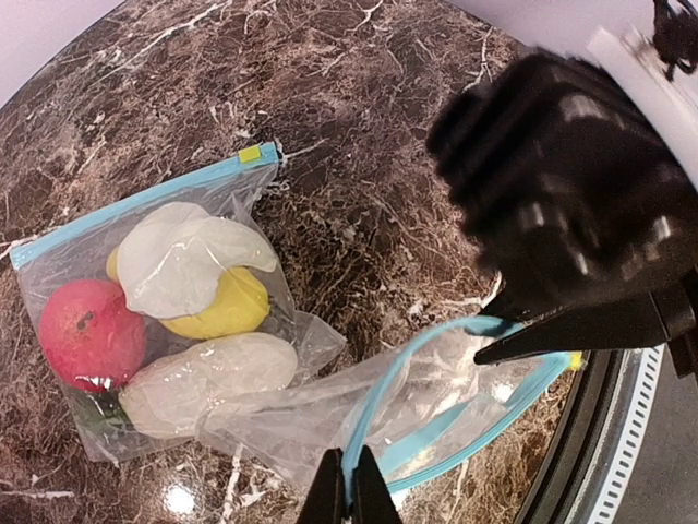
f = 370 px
Query: Is point (136,247) more than 10 centimetres from where the picture was taken? Reply YES or NO.
Result: YES
Query: what depth is point (161,180) at
A rough figure will do.
Result: approximately 30 centimetres
Query: Of point (328,508) and point (309,90), which is a longer way from the camera?
Result: point (309,90)
